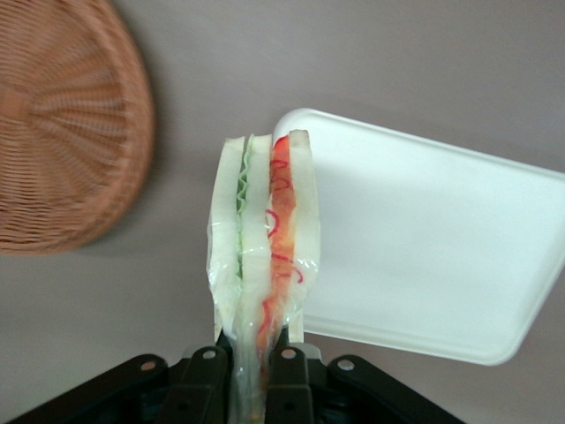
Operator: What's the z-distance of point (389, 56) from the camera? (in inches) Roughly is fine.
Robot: 14in.
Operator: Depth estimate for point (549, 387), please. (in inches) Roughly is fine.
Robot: 19in.
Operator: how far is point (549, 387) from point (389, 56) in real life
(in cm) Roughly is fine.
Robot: 51cm.
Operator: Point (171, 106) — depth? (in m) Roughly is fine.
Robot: 0.36m.
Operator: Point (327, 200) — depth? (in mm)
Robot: 394mm.
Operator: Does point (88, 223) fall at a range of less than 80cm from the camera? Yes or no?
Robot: Yes.
